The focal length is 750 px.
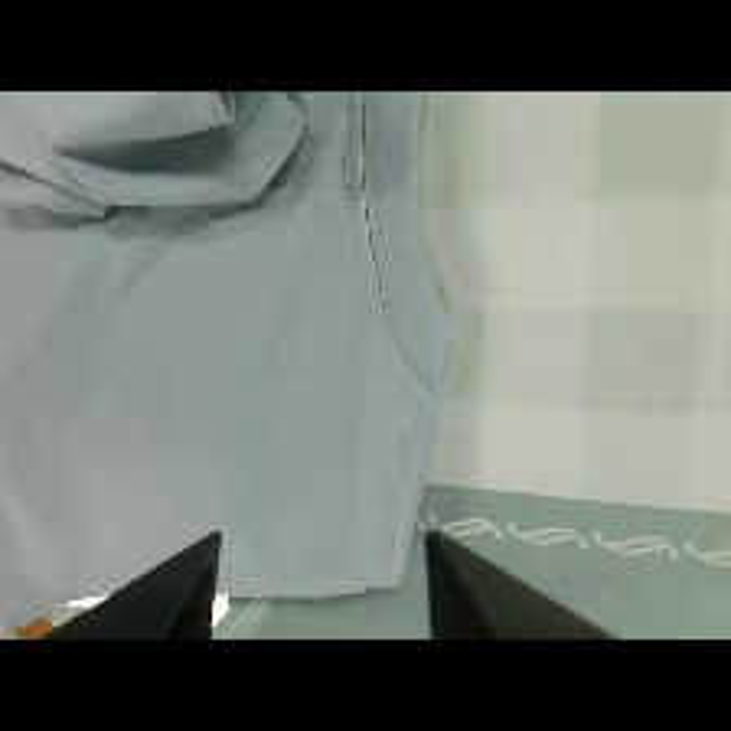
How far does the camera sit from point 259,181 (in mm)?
324

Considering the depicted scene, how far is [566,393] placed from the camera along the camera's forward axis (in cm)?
31.0

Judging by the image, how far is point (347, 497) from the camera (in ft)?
1.204

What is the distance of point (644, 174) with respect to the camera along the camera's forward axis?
27.2cm

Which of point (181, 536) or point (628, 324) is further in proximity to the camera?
point (181, 536)

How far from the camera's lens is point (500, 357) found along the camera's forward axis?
31.4 cm

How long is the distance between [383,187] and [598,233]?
86mm

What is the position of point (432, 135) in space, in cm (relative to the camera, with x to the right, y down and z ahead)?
(4.5, -10.6, 29.3)

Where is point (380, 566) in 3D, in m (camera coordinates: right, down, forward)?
(0.031, 0.080, 0.375)

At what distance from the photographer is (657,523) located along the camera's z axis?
316 millimetres

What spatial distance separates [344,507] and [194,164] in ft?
0.575

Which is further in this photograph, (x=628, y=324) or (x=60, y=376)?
(x=60, y=376)

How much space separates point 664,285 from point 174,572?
0.215 m

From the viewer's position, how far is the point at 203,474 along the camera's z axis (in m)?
0.393

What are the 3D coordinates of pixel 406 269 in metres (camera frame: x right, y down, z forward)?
(0.037, -0.058, 0.315)

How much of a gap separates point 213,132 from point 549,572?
0.247 metres

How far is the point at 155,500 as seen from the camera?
0.411m

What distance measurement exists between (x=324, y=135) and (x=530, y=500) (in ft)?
0.593

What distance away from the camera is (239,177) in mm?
326

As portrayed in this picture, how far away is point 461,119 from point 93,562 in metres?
0.321
